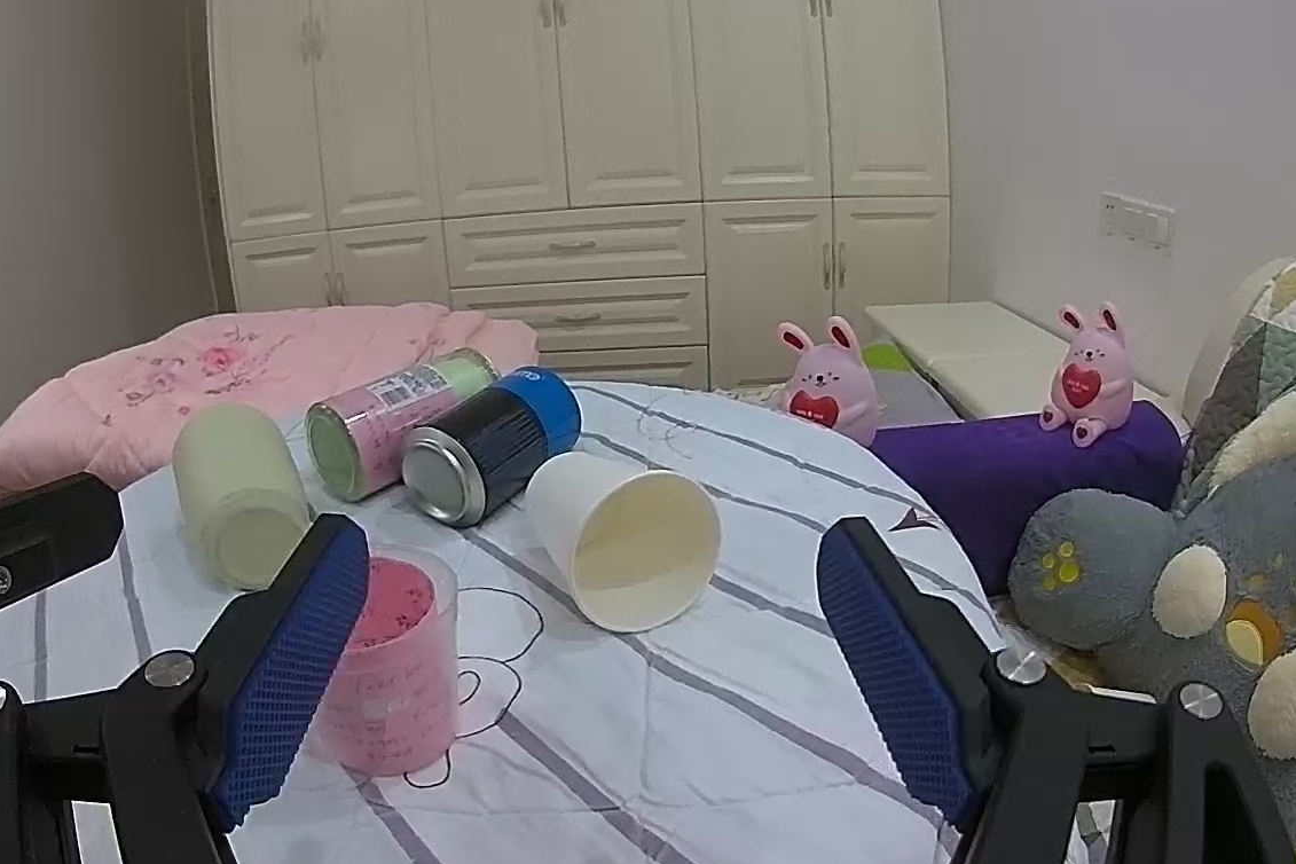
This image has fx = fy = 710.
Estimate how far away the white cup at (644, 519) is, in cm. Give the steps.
Real size ≈ 7.0 cm
Opposite edges: (558, 567), (701, 488)
Size in pixels = √((701 − 558)² + (567 − 488)²) = 163 px
Distance = focal length × real size ÷ size in pixels = 710 × 7.0 ÷ 163 = 30.5 cm
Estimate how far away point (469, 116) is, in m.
2.047
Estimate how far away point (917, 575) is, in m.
0.303
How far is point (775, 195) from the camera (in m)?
2.045
